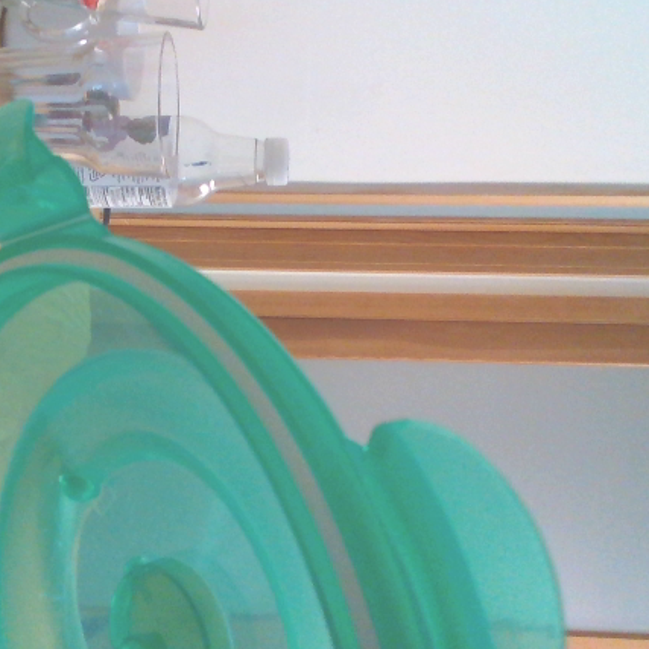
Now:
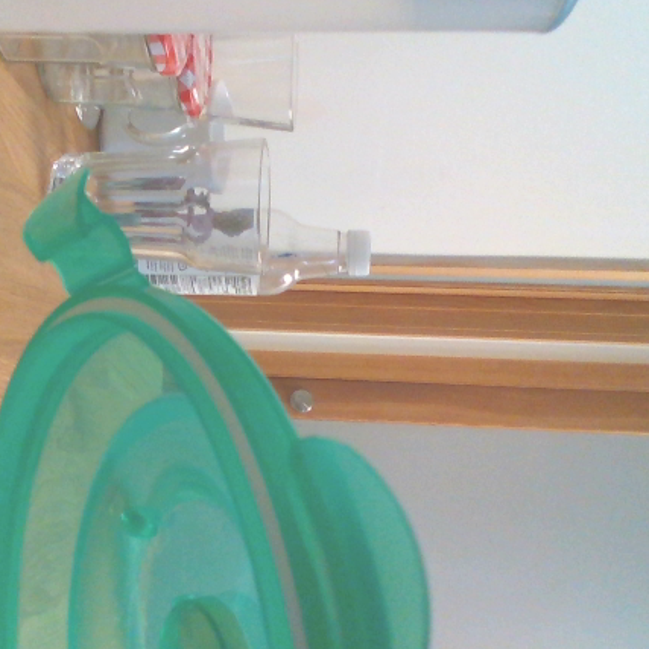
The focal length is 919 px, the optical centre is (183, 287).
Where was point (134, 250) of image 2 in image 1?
hidden
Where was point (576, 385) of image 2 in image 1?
[521, 319]
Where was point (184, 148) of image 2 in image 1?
[82, 42]
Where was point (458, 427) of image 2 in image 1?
[405, 362]
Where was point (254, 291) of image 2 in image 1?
[170, 202]
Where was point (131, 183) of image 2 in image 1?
[28, 80]
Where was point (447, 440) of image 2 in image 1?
[394, 374]
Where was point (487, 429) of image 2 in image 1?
[433, 363]
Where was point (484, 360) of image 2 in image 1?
[431, 296]
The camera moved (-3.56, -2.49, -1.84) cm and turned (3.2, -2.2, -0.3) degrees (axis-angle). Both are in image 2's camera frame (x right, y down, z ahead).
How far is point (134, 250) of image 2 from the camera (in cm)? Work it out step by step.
Same point in image 1: hidden, so can't triangulate
Depth by eye ≈ 55.0 cm
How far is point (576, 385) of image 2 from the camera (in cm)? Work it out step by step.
Same point in image 1: (521, 319)
Lens distortion: small
With the camera's turn undone = (521, 319) rotated by (-3.2, 2.2, 0.3) degrees = (563, 373)
Shift in x = 563 − 576 = -13 px
Pixels from centre = 563 − 183 = 380 px
Depth = (focal length × move right − pixels from centre × move ahead) ÷ shift = (919 × (-3.56) − 380 × (-1.84)) ÷ (-13) = (-3271.64 − (-699.2)) ÷ (-13) = -2572.44 ÷ (-13) = 197.9 cm
